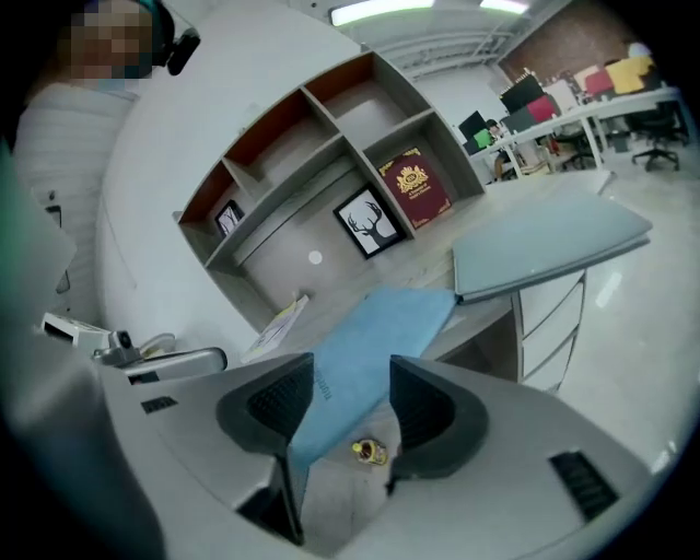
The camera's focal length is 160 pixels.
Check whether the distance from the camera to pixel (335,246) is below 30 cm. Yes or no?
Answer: no
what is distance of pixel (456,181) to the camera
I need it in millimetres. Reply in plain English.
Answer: From where the picture was taken, pixel (456,181) is about 434 mm away.
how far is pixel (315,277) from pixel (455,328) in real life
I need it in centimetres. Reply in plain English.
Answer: distance from pixel (455,328) to pixel (315,277) is roughly 53.2 cm
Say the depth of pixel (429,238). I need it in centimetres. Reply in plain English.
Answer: The distance from the camera to pixel (429,238) is 35.6 cm.
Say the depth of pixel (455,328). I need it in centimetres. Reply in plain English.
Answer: Relative to the camera, pixel (455,328) sits at a depth of 13.1 cm.
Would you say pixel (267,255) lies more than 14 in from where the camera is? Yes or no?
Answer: yes
